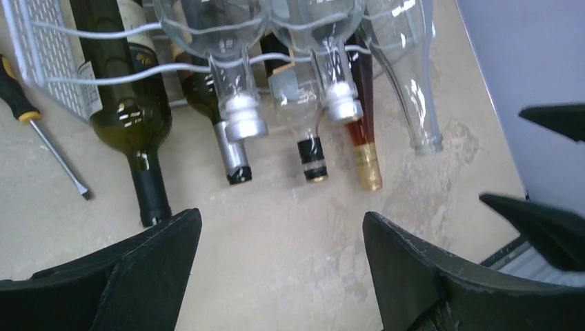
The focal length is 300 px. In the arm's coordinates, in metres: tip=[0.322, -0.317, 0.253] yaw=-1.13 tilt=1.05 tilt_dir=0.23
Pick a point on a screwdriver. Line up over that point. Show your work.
Screwdriver: pixel (25, 112)
Where the gripper would land: (225, 217)
Gap right in the picture ≈ -0.205 m
Gap up in the picture ≈ 0.104 m
Picture right, in the arm's axes = (cos(yaw), sin(yaw)) = (cos(-1.13), sin(-1.13)) = (0.427, -0.904)
Picture up, in the arm's axes = (-sin(yaw), cos(yaw)) = (0.904, 0.427)
Move = gap right × picture right + gap up × picture up = -0.205 × (0.427, -0.904) + 0.104 × (0.904, 0.427) = (0.006, 0.230) m
Goal = tip + move = (0.322, -0.317) + (0.006, 0.230) = (0.328, -0.087) m
Distance to move = √(0.006² + 0.230²) = 0.230 m
Lined up already (within 0.02 m)? 0.230 ≥ 0.02, so no
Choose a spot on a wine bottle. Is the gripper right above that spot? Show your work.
Wine bottle: pixel (198, 86)
Where the gripper would land: (225, 217)
Gap right in the picture ≈ -0.042 m
Gap up in the picture ≈ 0.136 m
Picture right, in the arm's axes = (cos(yaw), sin(yaw)) = (cos(-1.13), sin(-1.13)) = (0.427, -0.904)
Picture up, in the arm's axes = (-sin(yaw), cos(yaw)) = (0.904, 0.427)
Move = gap right × picture right + gap up × picture up = -0.042 × (0.427, -0.904) + 0.136 × (0.904, 0.427) = (0.105, 0.096) m
Goal = tip + move = (0.322, -0.317) + (0.105, 0.096) = (0.427, -0.221) m
Distance to move = √(0.105² + 0.096²) = 0.142 m
Lined up (within 0.02 m)? 0.142 ≥ 0.02, so no
